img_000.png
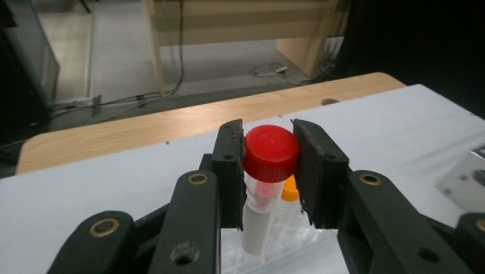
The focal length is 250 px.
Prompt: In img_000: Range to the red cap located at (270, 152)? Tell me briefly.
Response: Somewhere near 9.7 centimetres.

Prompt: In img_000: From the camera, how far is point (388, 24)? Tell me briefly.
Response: 121.9 centimetres.

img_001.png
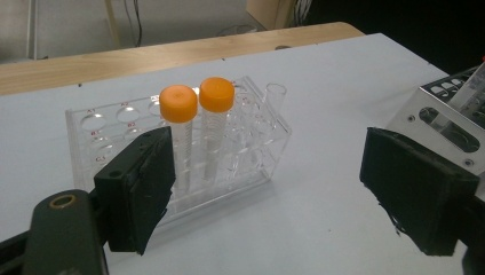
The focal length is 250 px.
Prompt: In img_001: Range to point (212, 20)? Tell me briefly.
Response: Roughly 201.5 centimetres.

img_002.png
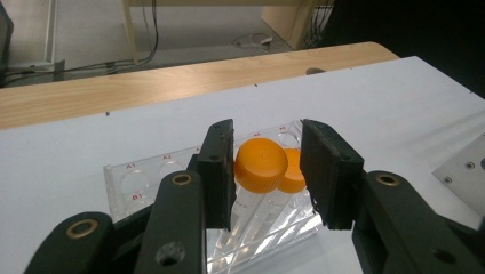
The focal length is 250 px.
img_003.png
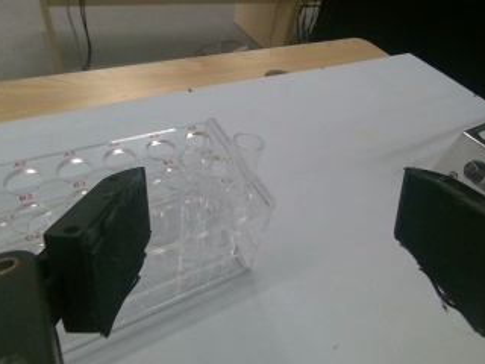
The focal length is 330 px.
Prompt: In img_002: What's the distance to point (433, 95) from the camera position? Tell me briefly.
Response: 42.9 centimetres, roughly.

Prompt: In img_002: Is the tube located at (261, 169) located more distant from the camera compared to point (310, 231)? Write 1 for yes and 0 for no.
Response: 0

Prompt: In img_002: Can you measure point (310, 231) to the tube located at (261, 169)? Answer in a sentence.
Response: It comes to 16.0 centimetres.

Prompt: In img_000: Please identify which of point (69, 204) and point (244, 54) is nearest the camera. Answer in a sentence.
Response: The nearer one is point (69, 204).

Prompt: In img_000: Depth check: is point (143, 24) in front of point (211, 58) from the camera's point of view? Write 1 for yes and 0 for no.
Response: 0

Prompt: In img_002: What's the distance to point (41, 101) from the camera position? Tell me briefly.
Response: Somewhere near 31.0 centimetres.

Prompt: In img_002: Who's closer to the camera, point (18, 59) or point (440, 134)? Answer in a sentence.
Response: I'd say point (440, 134).

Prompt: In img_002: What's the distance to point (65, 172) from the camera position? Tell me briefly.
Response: Depth: 23.1 centimetres.

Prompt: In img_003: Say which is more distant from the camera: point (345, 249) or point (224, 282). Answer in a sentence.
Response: I'd go with point (345, 249).

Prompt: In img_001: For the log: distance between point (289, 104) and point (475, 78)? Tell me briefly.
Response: Roughly 19.3 centimetres.

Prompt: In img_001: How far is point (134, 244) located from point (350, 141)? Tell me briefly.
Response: Approximately 29.5 centimetres.

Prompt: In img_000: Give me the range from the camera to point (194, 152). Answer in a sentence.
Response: I'd estimate 36.4 centimetres.

